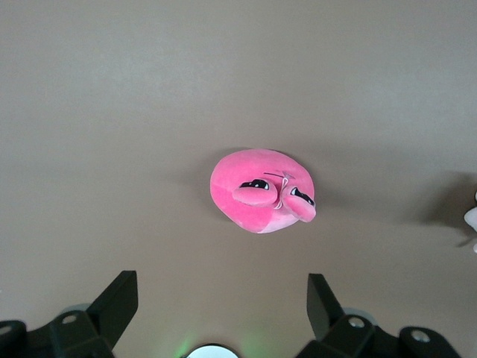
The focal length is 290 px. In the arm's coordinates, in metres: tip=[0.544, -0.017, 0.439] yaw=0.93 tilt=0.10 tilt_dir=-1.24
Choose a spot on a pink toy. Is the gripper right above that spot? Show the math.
Pink toy: pixel (262, 189)
Spot straight below the gripper: (243, 196)
Offset right in the image ~ 0.028 m
Offset up in the image ~ 0.008 m
Image right, in the arm's axes = (cos(yaw), sin(yaw)) = (cos(0.93), sin(0.93)) = (0.598, 0.802)
Image up, in the arm's axes = (-sin(yaw), cos(yaw)) = (-0.802, 0.598)
Move = offset right * image right + offset up * image up = 0.028 * (0.598, 0.802) + 0.008 * (-0.802, 0.598) = (0.010, 0.027) m
Goal = tip + move = (0.544, -0.017) + (0.010, 0.027) = (0.554, 0.010) m
Length of the move = sqrt(0.010**2 + 0.027**2) = 0.029 m
Lined up (within 0.02 m)? 0.029 >= 0.02, so no
